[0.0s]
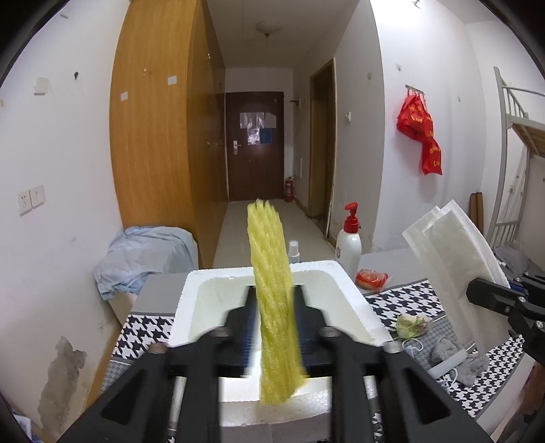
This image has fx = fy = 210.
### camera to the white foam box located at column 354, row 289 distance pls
19.9 cm

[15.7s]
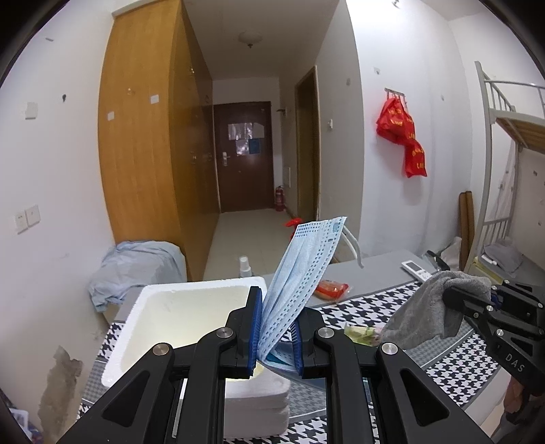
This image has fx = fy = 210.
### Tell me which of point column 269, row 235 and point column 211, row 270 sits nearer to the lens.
Point column 211, row 270

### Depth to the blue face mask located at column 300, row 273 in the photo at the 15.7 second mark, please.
10.7 cm

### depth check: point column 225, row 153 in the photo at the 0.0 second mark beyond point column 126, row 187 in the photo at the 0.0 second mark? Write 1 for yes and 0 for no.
1

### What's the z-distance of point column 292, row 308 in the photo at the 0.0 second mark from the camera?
10.6 cm

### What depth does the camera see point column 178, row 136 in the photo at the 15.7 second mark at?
128.9 cm

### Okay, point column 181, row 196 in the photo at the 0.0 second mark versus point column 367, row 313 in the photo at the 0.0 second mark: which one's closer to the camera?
Point column 367, row 313 in the photo at the 0.0 second mark

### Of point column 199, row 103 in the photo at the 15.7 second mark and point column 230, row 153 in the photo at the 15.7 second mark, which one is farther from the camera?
Point column 230, row 153 in the photo at the 15.7 second mark

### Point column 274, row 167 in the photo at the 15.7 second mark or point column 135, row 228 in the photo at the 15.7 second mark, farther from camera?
Point column 274, row 167 in the photo at the 15.7 second mark

